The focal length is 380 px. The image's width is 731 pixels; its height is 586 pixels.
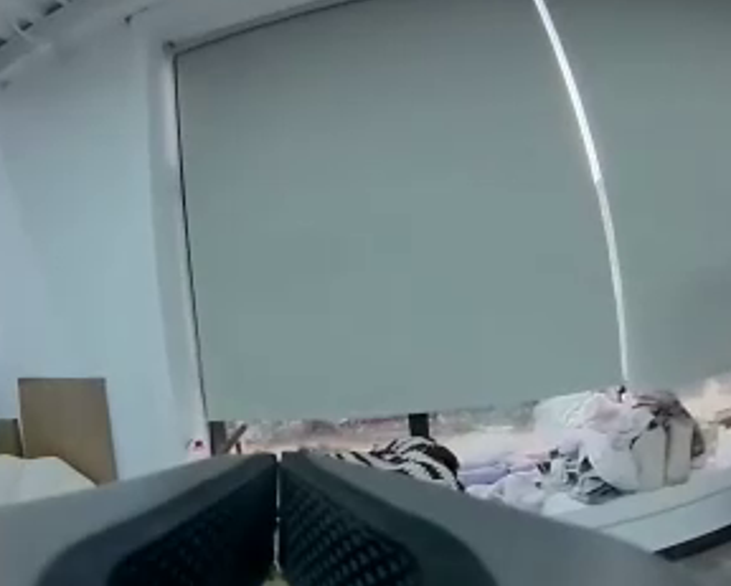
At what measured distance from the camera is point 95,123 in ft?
4.64

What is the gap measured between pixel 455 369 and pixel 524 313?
1.090ft

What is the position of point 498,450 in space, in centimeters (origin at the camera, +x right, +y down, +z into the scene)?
(56.5, 64.7, 155.8)

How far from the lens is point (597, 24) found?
1416 mm

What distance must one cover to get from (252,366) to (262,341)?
4.68 inches

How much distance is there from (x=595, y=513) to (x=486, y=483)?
0.41m

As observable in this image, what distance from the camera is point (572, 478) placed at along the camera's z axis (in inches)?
54.25

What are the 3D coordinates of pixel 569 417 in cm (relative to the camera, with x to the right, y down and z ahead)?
(86.3, 51.5, 154.7)

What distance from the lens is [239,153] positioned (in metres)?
1.55

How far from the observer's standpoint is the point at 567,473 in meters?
1.41

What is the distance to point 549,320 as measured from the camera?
4.759ft

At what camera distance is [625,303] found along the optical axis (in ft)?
4.67

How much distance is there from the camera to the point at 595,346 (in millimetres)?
1435

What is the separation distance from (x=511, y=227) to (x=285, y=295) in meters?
0.92

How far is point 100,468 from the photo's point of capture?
139.9cm

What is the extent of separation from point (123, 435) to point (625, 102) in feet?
8.36

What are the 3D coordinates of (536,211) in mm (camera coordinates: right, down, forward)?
(665, -304, 1454)

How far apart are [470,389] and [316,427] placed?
75.4 cm

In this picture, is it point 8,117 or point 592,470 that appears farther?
point 8,117
